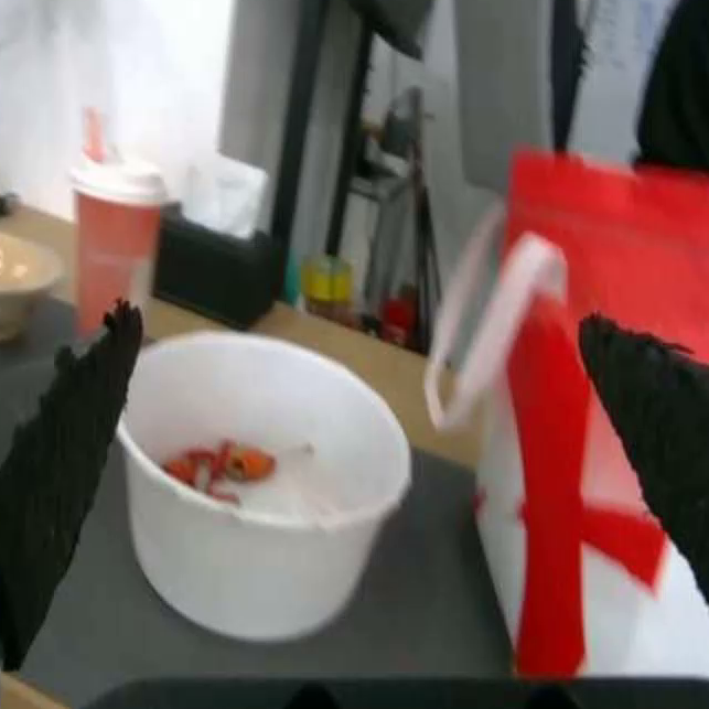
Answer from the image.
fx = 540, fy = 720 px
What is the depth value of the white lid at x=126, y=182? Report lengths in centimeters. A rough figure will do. about 49 centimeters
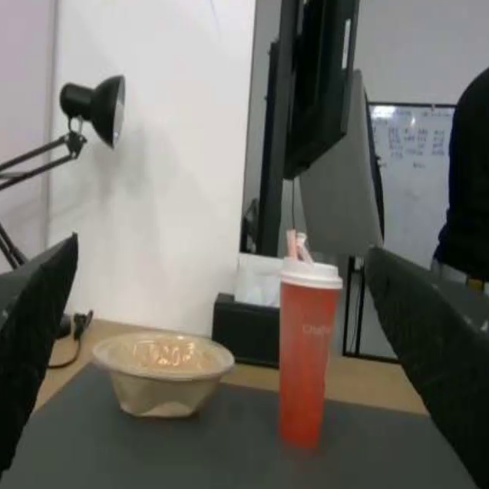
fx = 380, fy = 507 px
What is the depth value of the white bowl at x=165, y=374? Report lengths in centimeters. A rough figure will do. about 51 centimeters
